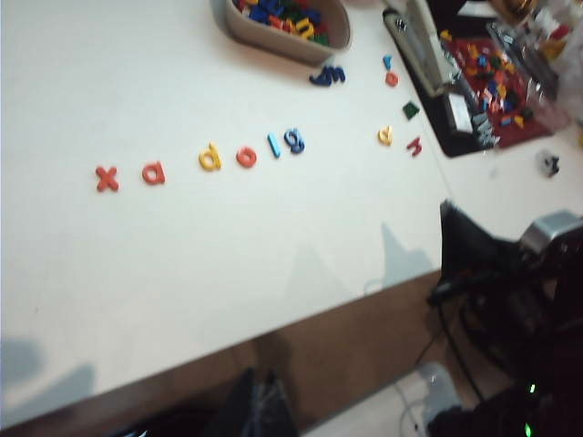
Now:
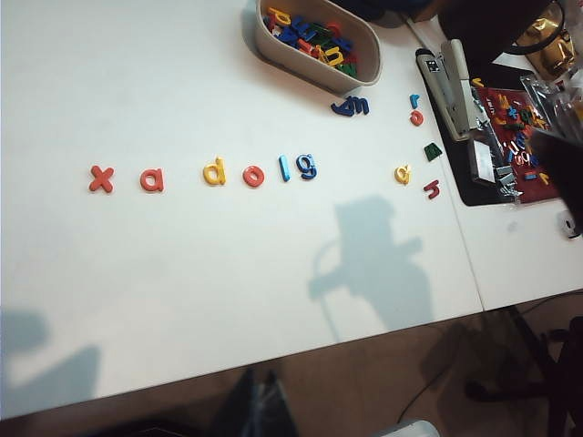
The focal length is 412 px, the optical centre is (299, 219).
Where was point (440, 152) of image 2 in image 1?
[418, 109]
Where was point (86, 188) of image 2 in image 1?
[93, 189]
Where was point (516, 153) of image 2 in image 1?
[489, 100]
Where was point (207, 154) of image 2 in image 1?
[200, 141]
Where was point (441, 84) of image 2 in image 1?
[411, 42]
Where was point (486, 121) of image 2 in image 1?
[458, 73]
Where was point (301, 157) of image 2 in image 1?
[288, 132]
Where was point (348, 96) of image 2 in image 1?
[324, 66]
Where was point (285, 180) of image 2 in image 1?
[276, 157]
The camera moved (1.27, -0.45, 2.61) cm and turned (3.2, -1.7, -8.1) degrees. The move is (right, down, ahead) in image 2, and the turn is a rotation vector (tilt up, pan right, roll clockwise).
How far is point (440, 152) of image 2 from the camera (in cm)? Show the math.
Same point in image 1: (418, 109)
Lens distortion: small
Corrected for the turn = (418, 109) rotated by (-3.2, 1.7, 8.1) degrees = (443, 151)
Shift in x = 443 - 440 = 3 px, too small to triangulate
Estimated depth ≈ 65.2 cm
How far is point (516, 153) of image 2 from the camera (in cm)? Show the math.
Same point in image 1: (489, 100)
Lens distortion: small
Corrected for the turn = (489, 100) rotated by (-3.2, 1.7, 8.1) degrees = (515, 152)
Shift in x = 515 - 516 = -1 px, too small to triangulate
Estimated depth ≈ 75.6 cm
